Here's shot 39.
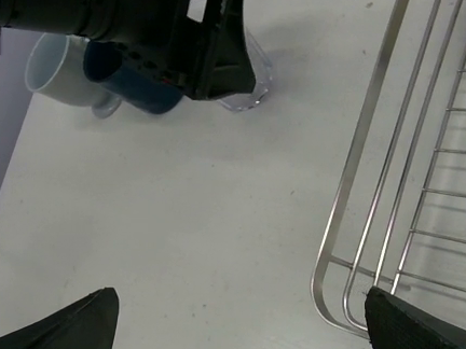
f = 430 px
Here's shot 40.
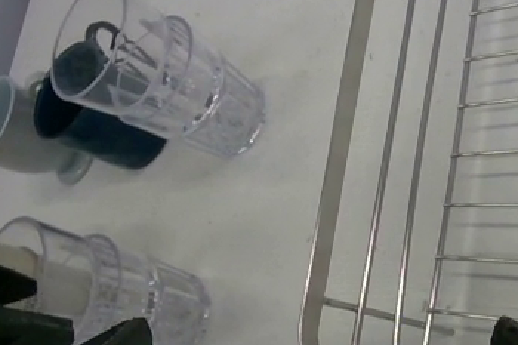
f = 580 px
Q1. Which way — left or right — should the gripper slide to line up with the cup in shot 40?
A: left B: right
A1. A

